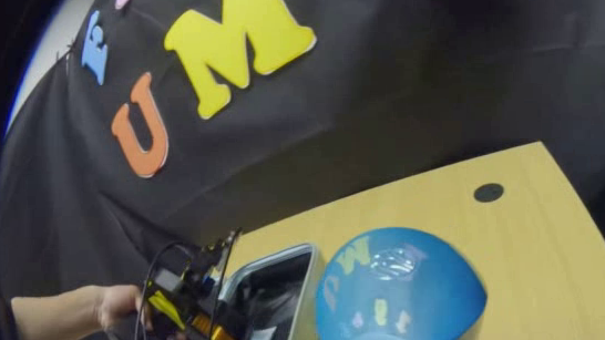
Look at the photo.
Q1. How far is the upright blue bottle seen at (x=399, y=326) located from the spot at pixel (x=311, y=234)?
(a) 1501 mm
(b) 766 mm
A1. (b) 766 mm

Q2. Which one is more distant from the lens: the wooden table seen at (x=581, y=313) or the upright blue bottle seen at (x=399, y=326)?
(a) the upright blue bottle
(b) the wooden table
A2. (b) the wooden table

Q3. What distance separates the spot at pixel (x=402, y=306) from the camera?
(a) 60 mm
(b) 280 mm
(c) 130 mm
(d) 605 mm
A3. (a) 60 mm

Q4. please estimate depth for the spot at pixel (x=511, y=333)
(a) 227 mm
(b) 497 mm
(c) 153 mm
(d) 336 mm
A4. (d) 336 mm

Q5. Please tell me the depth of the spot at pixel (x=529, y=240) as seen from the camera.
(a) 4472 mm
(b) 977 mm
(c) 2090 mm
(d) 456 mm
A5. (d) 456 mm

